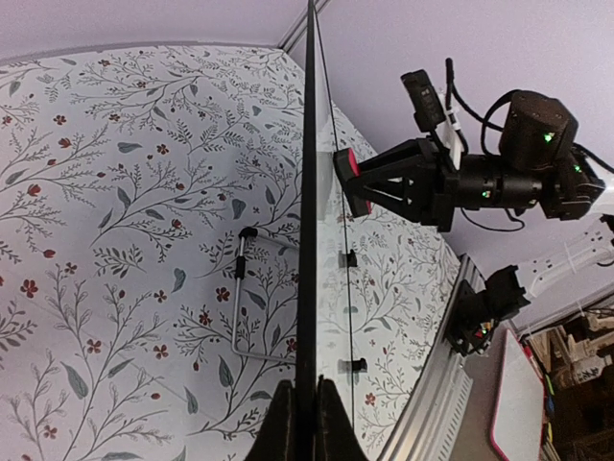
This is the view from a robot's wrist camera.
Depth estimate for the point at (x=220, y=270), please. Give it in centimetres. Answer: 34.7 cm.
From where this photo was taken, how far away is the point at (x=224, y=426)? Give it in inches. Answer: 10.1 in.
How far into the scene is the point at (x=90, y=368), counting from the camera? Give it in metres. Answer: 0.217 m.
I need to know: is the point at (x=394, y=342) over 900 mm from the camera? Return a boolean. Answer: False
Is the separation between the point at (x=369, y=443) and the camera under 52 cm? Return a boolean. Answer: True
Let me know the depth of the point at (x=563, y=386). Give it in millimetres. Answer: 699 mm.
